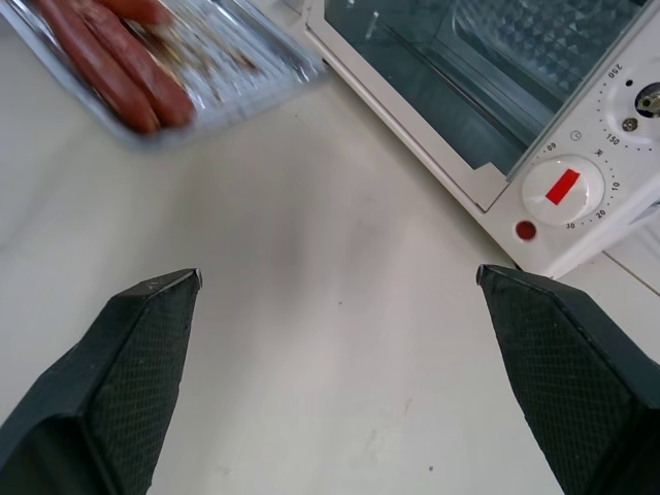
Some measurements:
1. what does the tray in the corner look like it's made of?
it looks like shiny metal, maybe foil.
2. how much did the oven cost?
i can't tell its price from the photo.
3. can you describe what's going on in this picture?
a dark two-fingered gripper is held open over a pale, slightly marked surface. at the upper right there's a white toaster oven with a glass door and dials, and at the upper left there's a shiny tray with reddish sausages on it.
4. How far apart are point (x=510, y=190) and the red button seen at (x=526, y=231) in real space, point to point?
1.2 inches.
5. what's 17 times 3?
it's 51
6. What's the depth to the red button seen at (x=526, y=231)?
11.0 inches.
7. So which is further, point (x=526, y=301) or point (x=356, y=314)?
Point (x=356, y=314).
